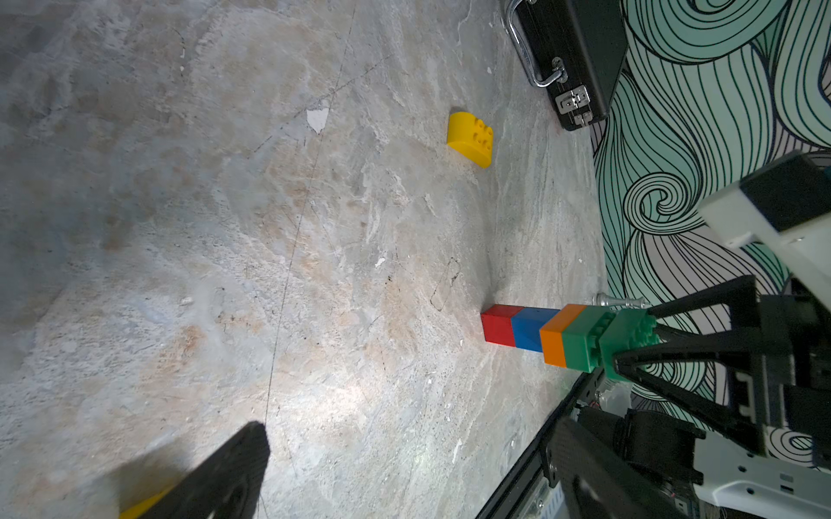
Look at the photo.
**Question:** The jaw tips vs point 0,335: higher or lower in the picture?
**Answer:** lower

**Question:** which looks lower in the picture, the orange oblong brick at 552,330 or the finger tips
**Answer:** the finger tips

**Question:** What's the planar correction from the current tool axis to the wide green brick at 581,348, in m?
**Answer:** right by 0.142 m; down by 0.079 m

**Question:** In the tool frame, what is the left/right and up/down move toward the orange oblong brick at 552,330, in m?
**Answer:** right by 0.126 m; down by 0.077 m

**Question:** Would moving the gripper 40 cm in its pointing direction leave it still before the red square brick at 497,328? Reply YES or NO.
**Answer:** NO

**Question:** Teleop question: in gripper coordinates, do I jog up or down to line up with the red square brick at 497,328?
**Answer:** down

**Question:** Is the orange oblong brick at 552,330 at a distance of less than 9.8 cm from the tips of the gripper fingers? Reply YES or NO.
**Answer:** NO

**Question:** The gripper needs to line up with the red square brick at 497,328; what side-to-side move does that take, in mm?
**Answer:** right by 97 mm

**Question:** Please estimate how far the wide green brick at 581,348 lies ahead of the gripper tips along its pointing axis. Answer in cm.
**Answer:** around 12.4 cm

